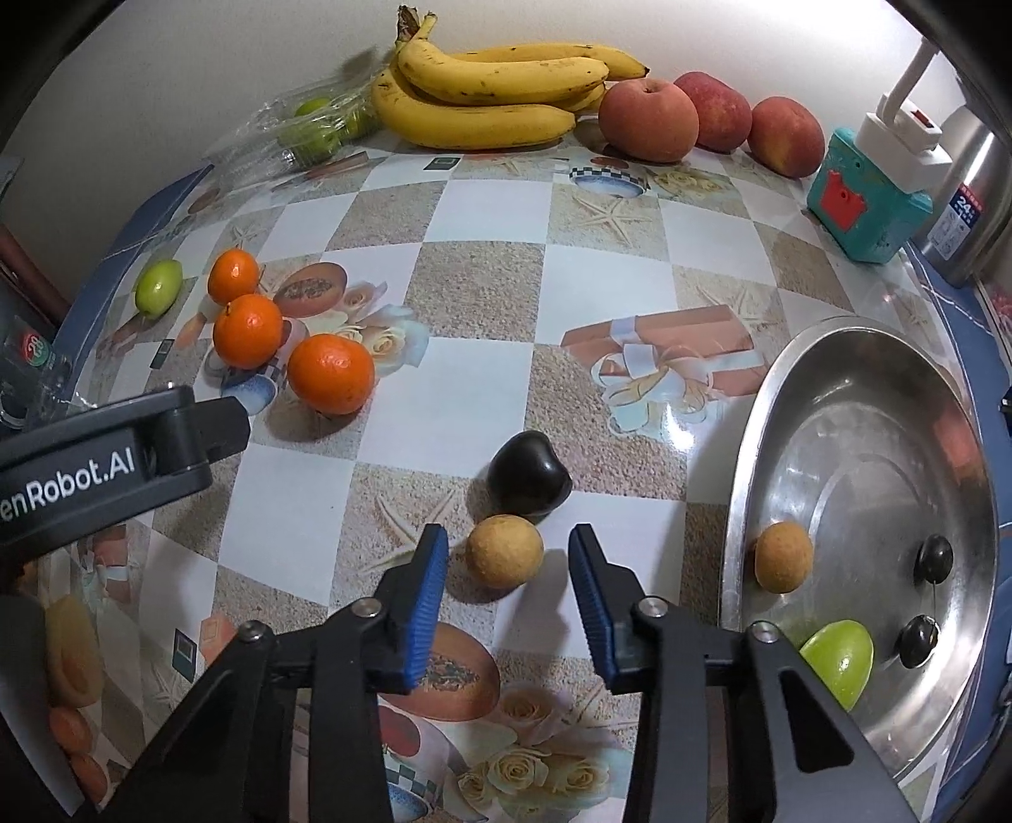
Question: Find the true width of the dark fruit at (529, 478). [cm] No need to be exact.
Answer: 3 cm wide.

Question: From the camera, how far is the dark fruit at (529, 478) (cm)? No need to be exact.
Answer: Somewhere near 12 cm.

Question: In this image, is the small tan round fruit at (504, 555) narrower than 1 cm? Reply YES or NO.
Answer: NO

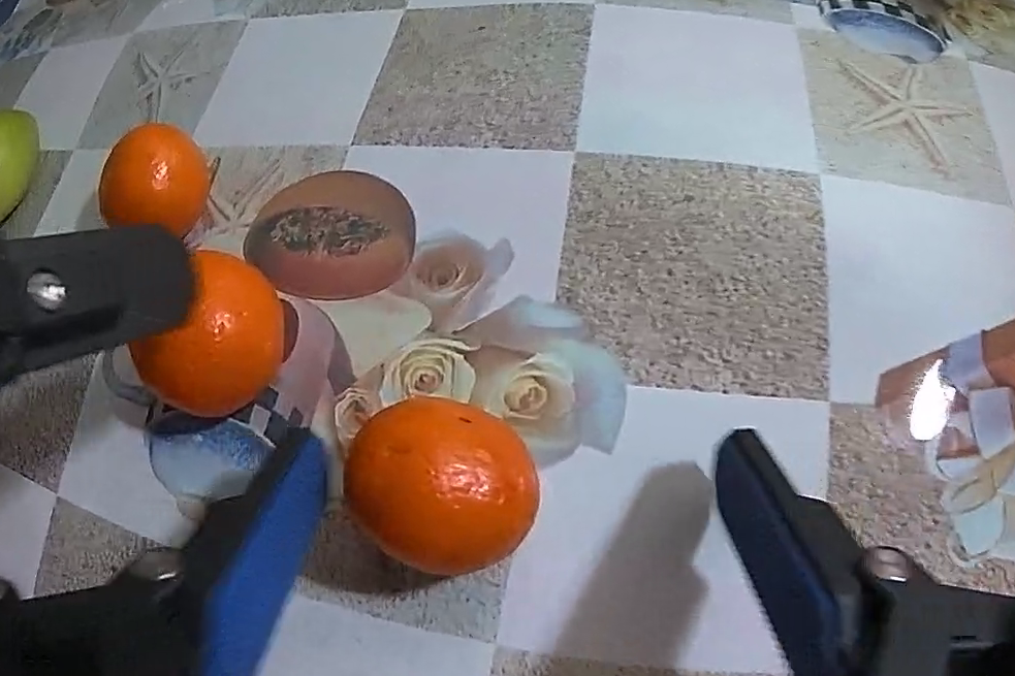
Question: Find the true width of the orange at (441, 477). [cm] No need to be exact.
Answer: 4 cm wide.

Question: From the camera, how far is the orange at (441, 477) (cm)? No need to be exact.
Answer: Somewhere near 10 cm.

